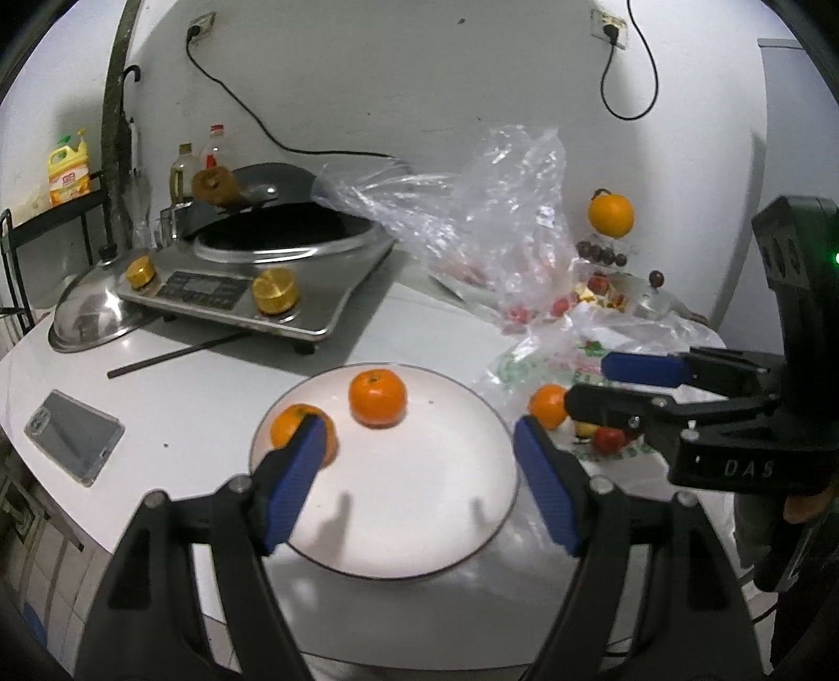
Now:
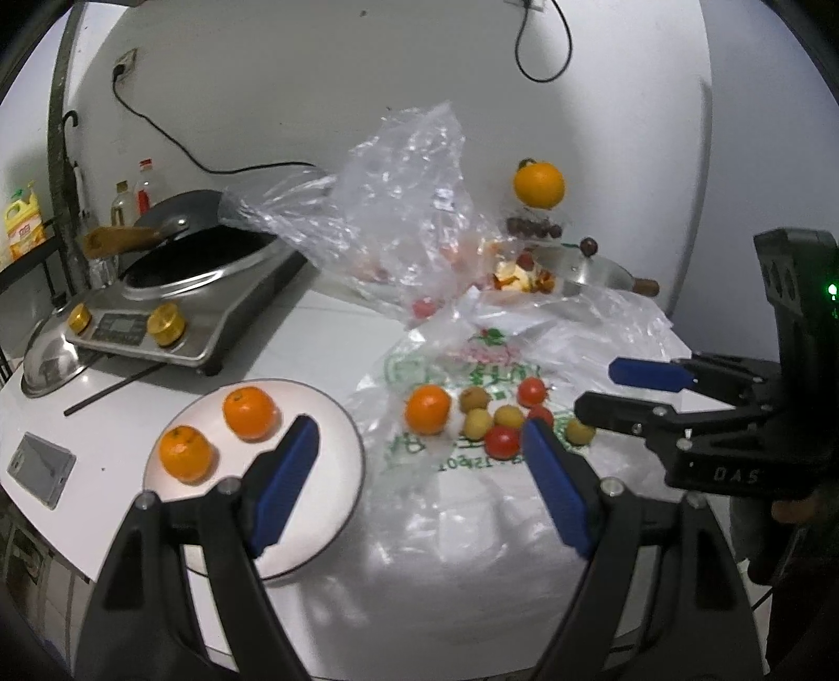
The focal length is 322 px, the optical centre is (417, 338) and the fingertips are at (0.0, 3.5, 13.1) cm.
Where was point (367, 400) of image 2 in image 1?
[489, 393]
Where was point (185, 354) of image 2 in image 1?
[299, 327]
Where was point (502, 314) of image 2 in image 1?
[603, 329]
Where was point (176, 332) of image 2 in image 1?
[288, 302]
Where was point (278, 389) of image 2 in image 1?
[408, 375]
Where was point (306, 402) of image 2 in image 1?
[439, 391]
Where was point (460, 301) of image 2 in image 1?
[572, 313]
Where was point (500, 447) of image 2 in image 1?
[605, 445]
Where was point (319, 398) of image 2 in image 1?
[455, 388]
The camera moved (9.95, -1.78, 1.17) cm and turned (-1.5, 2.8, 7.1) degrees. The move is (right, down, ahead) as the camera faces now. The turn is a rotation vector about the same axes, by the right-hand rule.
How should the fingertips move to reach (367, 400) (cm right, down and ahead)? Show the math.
In image 1: (489, 393)
Lens distortion: small
With the camera's turn undone = (489, 393) rotated by (1.5, -2.8, -7.1) degrees = (478, 376)
Parallax in x = 478 - 367 = 111 px
Pixels from centre = 478 - 417 = 61 px
Depth = (focal length × move right - pixels from centre × move ahead) / parallax = (322 × 9.95 - 61 × 1.17) / 111 = (3203.9 - 71.37) / 111 = 3132.53 / 111 = 28.2 cm
Right of the camera ≈ -4.5 cm
Down from the camera ≈ 5.6 cm
Offset = (right, down, depth) - fingertips = (-4.5, 5.6, 28.2) - (0.0, 3.5, 13.1) = (-4.5, 2.1, 15.1) cm
Would closing now pinch that exact spot? no
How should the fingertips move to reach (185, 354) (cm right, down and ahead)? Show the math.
In image 1: (299, 327)
Lens distortion: too large to triangulate
Depth by eye ≈ 23.2 cm
Right of the camera ≈ -20.7 cm
Down from the camera ≈ 1.5 cm
Offset = (right, down, depth) - fingertips = (-20.7, 1.5, 23.2) - (0.0, 3.5, 13.1) = (-20.7, -2.0, 10.1) cm
Would closing now pinch that exact spot? no
